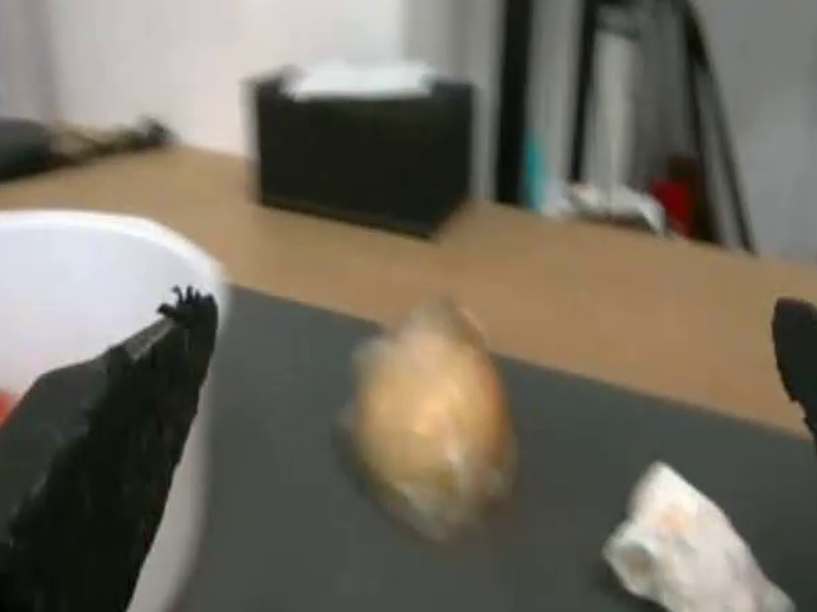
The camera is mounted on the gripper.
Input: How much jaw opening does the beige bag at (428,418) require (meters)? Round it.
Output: Around 0.08 m, I'd say.
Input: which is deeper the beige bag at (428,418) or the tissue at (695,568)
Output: The more distant is the beige bag.
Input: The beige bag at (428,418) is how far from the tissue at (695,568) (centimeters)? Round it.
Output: About 13 cm.
